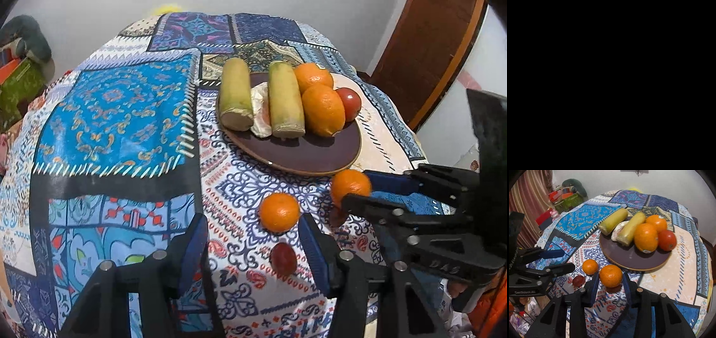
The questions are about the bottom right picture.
The spot at pixel column 588, row 248 sits twenty centimetres from the camera.
Between the spot at pixel column 557, row 247 and the brown plate seen at column 638, row 260, the object deeper in the scene is the spot at pixel column 557, row 247.
In the real scene, the spot at pixel column 588, row 248 and the brown plate seen at column 638, row 260 are separated by thirteen centimetres, point to point.
The distance from the small dark red fruit seen at column 578, row 280 to the red tomato seen at column 667, row 240 is twenty centimetres.
The direct distance between the spot at pixel column 577, row 223 and the spot at pixel column 557, row 247 works out to twelve centimetres.
